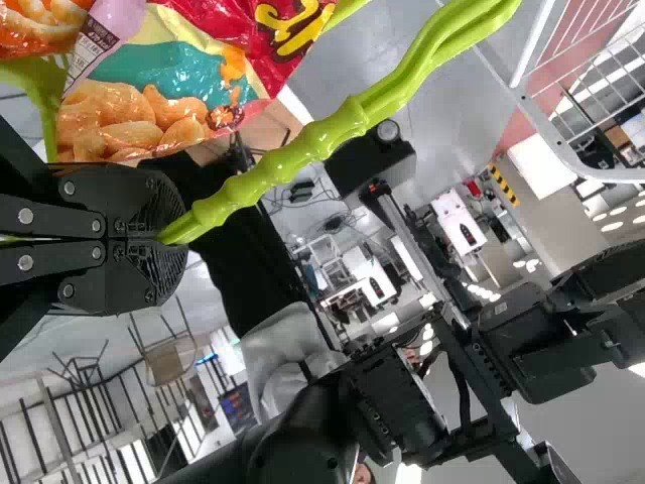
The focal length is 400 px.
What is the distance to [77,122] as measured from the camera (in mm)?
191

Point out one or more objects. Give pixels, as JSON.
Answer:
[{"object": "green basket handle", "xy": [332, 130]}]

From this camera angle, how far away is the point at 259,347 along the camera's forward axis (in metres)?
1.25

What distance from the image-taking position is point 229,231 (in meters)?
1.29
